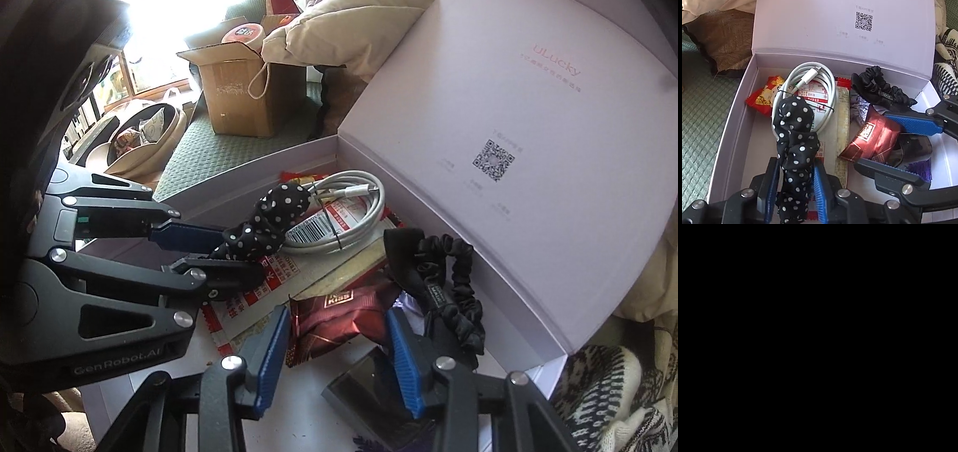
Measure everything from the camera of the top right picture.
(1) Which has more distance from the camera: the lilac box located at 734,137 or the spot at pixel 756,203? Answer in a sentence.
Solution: Of the spot at pixel 756,203 and the lilac box located at 734,137, the one sitting further away is the lilac box located at 734,137.
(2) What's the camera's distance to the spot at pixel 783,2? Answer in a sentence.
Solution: The spot at pixel 783,2 lies at roughly 14.6 centimeters from the camera.
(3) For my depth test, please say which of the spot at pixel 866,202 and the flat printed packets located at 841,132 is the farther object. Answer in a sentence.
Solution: In this photo, of the spot at pixel 866,202 and the flat printed packets located at 841,132, the more distant one is the flat printed packets located at 841,132.
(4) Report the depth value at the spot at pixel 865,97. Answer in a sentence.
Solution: From the lens, the spot at pixel 865,97 is about 16.7 centimeters away.
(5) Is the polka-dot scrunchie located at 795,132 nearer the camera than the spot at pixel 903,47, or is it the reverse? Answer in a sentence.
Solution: Of the polka-dot scrunchie located at 795,132 and the spot at pixel 903,47, the lower depth value goes to the polka-dot scrunchie located at 795,132.
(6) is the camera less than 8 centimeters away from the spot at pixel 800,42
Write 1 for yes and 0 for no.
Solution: 0
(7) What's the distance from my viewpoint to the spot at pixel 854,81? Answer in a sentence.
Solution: From the viewpoint of this photo, the spot at pixel 854,81 is 16.6 centimeters away.
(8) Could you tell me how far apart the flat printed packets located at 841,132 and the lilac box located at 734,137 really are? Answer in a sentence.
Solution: Measured in 3D, the distance from the flat printed packets located at 841,132 to the lilac box located at 734,137 is 9.8 centimeters.
